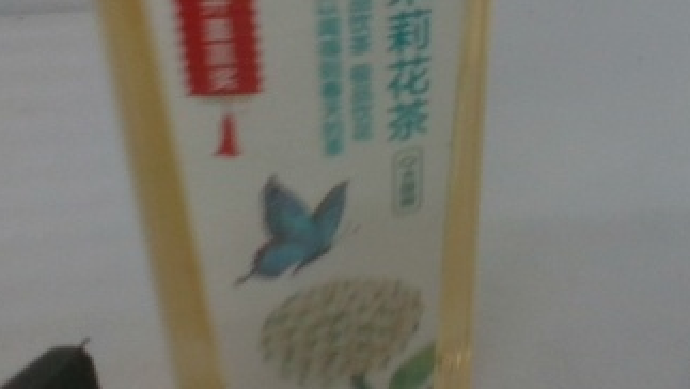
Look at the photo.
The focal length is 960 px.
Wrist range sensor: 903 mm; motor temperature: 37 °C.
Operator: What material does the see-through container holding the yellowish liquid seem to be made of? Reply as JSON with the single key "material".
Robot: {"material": "plastic"}
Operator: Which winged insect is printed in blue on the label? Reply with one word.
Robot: Butterfly
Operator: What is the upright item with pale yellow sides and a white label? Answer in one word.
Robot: Bottle
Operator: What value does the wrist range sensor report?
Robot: The wrist range sensor reports 903 mm.
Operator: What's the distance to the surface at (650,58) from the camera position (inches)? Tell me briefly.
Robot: Around 12.9 inches.
